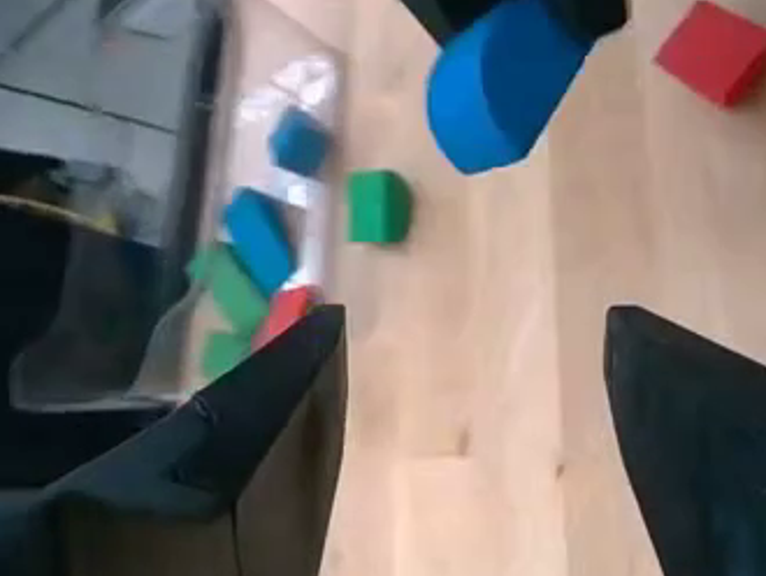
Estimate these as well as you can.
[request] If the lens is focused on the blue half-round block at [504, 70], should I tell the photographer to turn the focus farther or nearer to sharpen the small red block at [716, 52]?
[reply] Farther.
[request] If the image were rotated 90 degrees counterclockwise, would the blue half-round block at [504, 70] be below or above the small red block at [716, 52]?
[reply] Below.
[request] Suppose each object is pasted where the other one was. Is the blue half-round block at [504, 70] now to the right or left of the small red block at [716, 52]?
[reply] Right.
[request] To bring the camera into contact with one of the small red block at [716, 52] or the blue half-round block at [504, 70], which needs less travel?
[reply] The blue half-round block.
